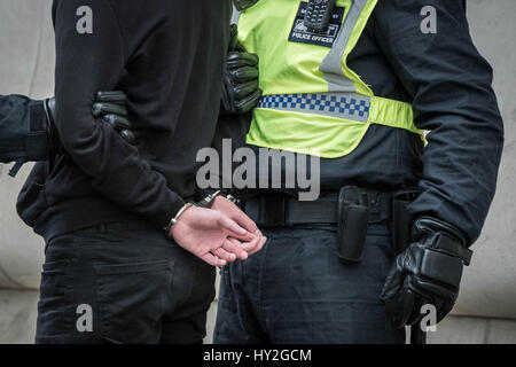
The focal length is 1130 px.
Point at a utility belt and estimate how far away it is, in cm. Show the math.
Location: (339, 213)
Opposite edges: (243, 207), (411, 218)
Size in pixels = √((411 − 243)² + (218 − 207)²) = 168 px
Physical size ≈ 33.2 cm
Distance = focal length × physical size / size in pixels = 1130 × 33.2 / 168 = 223.3 cm
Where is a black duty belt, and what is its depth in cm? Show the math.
Location: (314, 209)
Opposite edges: (245, 212), (391, 202)
Size in pixels = √((391 − 245)² + (212 − 202)²) = 146 px
Physical size ≈ 29.2 cm
Distance = focal length × physical size / size in pixels = 1130 × 29.2 / 146 = 226.0 cm
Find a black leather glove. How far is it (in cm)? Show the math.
Location: (425, 273)
Opposite edges: (396, 326), (452, 226)
Size in pixels = √((452 − 396)² + (326 − 226)²) = 115 px
Physical size ≈ 21.5 cm
Distance = focal length × physical size / size in pixels = 1130 × 21.5 / 115 = 211.3 cm
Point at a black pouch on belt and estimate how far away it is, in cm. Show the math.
Location: (352, 225)
Opposite edges: (351, 186), (352, 263)
Size in pixels = √((352 − 351)² + (263 − 186)²) = 77 px
Physical size ≈ 14.9 cm
Distance = focal length × physical size / size in pixels = 1130 × 14.9 / 77 = 218.7 cm
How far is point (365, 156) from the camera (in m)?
2.24
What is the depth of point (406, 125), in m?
2.28
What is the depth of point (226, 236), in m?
2.00
